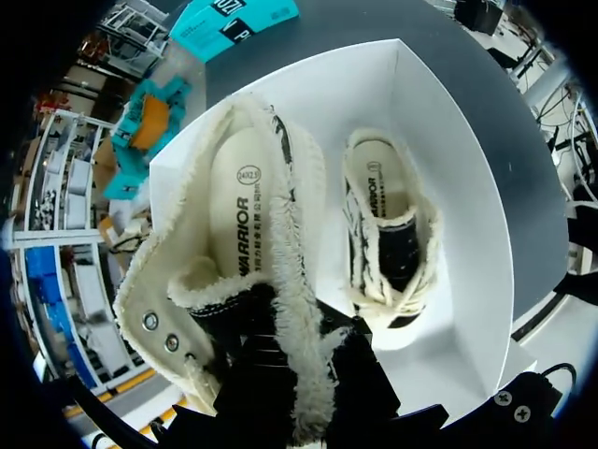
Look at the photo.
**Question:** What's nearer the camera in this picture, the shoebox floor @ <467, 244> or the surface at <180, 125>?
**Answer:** That would be the shoebox floor @ <467, 244>.

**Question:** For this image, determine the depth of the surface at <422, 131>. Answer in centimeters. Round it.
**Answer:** 17 cm from the camera.

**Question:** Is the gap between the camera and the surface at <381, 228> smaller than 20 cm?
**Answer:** Yes.

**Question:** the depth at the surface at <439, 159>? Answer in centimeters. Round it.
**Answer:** Somewhere near 16 cm.

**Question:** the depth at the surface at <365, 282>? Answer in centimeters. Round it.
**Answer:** Roughly 17 cm.

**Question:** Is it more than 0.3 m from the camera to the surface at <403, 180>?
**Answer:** No.

